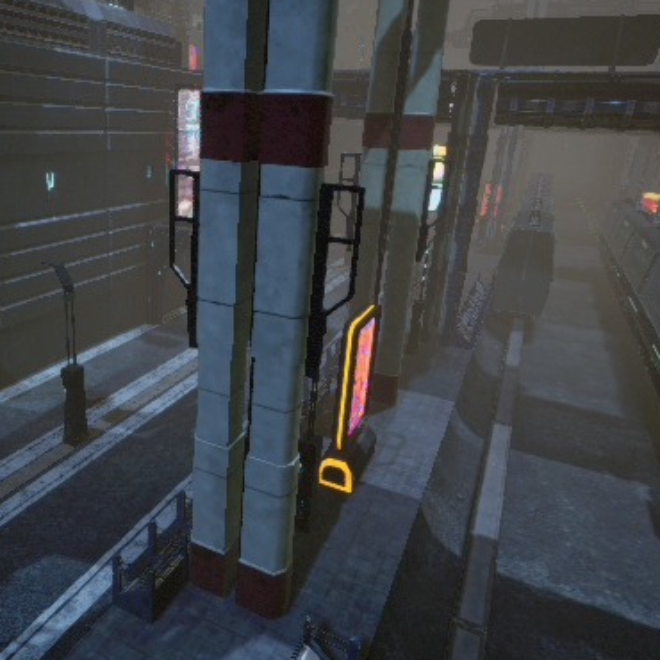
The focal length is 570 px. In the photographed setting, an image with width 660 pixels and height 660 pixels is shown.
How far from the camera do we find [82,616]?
447 inches

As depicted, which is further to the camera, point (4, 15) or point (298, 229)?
point (4, 15)

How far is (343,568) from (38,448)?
9596 mm

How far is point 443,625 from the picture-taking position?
14075 mm

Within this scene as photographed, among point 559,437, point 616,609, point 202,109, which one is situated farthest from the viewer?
point 559,437

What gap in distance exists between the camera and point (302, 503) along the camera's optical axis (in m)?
14.4

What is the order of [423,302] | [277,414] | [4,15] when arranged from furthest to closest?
[423,302], [4,15], [277,414]

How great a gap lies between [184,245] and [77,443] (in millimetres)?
11195

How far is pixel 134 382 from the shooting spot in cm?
2113

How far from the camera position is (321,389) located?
794 inches

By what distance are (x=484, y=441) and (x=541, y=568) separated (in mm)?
6252

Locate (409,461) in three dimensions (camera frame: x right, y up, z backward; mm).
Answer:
(2281, -3975, -18457)

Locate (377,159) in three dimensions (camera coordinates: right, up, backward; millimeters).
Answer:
(1463, 5704, -19141)

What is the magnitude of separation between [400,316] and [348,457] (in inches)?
240

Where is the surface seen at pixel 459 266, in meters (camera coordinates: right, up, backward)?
(5.61, 2.93, -26.83)

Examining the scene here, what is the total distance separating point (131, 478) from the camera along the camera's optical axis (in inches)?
617

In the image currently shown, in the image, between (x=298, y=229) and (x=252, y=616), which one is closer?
(x=298, y=229)

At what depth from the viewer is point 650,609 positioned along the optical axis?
1571 centimetres

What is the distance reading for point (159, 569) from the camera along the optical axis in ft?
39.6

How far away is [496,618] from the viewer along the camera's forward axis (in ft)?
48.0

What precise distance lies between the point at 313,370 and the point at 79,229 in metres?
15.4

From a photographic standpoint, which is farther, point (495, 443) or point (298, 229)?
point (495, 443)

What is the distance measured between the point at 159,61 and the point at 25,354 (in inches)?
568
